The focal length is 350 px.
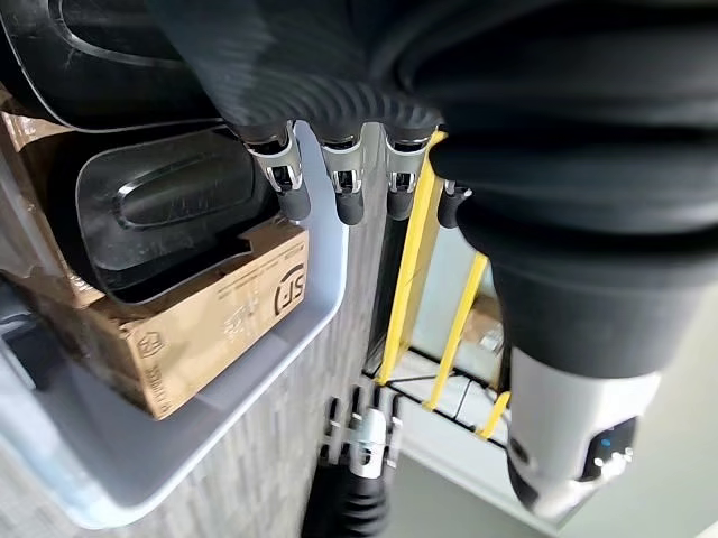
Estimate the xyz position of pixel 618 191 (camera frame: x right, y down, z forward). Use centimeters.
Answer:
(3.3, -1.3, 4.6)

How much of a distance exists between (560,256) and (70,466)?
37.2cm

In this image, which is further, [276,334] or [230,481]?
[230,481]

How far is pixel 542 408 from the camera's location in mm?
68

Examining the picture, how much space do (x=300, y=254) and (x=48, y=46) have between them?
327 mm

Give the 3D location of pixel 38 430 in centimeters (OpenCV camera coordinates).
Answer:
(-23.6, 10.1, 25.1)

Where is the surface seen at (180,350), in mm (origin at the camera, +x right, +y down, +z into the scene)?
(-205, 66, 386)

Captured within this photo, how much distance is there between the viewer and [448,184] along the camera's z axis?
0.14m

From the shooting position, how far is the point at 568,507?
0.07 meters

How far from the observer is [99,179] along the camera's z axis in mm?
286

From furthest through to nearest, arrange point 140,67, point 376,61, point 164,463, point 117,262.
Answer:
point 164,463
point 117,262
point 140,67
point 376,61

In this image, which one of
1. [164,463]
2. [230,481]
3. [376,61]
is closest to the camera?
[376,61]

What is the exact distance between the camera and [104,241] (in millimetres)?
311

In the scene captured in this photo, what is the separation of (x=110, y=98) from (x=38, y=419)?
0.25 metres

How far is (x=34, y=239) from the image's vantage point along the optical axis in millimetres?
301

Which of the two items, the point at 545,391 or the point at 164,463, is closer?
the point at 545,391

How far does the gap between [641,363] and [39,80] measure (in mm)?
349

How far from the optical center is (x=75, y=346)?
41.2 centimetres

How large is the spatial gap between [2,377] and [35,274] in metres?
0.14

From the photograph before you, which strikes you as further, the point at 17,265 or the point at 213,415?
the point at 213,415

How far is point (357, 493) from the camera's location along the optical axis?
271 millimetres

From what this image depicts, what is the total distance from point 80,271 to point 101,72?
6.28 inches

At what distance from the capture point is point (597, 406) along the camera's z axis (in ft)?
0.20
